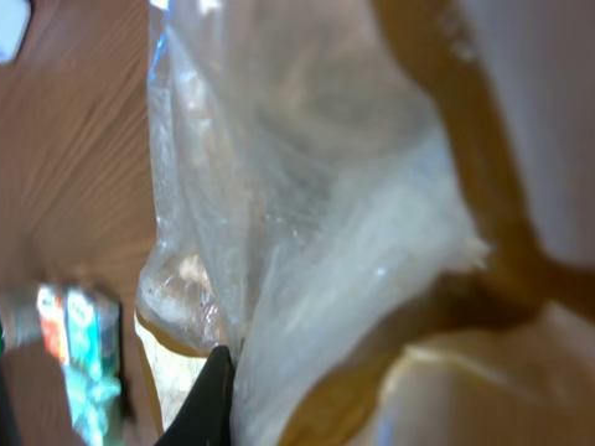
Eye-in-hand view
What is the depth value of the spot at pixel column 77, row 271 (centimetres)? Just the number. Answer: 39.0
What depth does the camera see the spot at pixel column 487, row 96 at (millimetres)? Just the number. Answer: 150
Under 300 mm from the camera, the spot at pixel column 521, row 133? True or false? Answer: True.
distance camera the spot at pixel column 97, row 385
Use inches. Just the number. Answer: 13.8
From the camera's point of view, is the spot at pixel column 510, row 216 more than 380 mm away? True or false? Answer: False.
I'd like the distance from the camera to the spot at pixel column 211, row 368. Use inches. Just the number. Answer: 3.1
